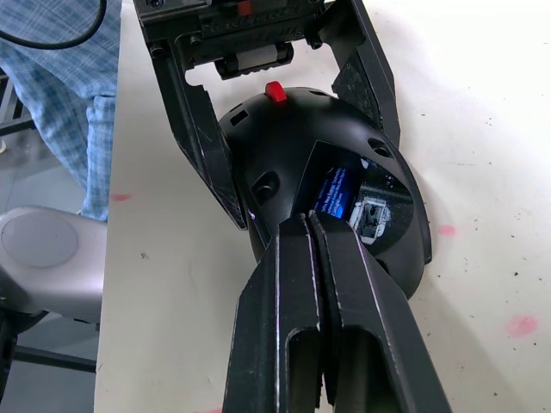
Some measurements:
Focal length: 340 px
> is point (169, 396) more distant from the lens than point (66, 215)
No.
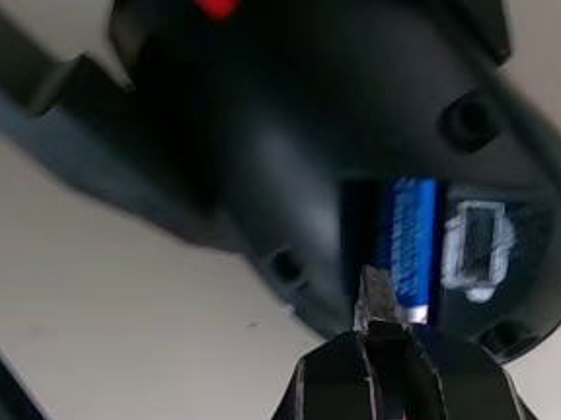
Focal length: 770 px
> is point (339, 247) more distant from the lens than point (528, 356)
No.
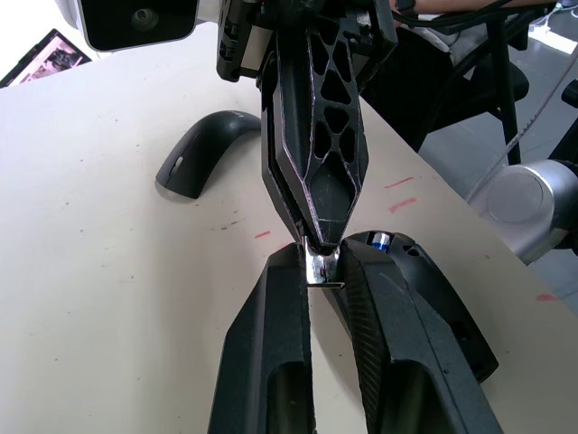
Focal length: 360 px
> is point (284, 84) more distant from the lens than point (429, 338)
Yes.
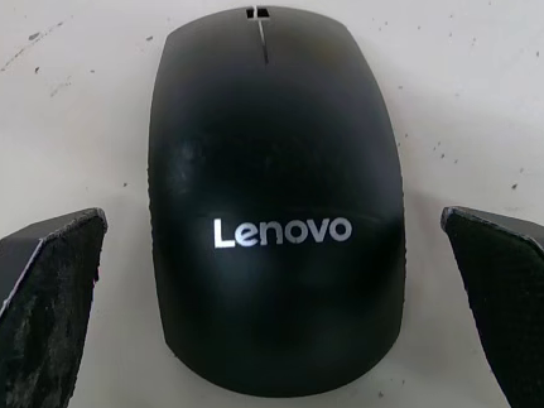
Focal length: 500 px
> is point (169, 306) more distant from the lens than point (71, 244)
Yes.
